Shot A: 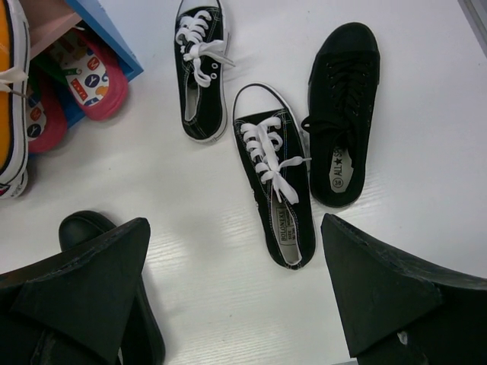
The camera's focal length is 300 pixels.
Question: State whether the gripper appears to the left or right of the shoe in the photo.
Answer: left

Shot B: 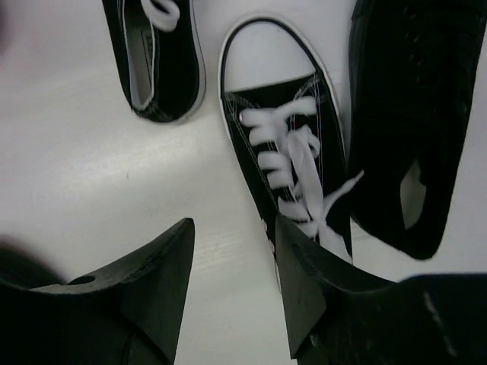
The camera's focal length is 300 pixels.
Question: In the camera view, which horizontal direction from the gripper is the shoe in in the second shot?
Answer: left

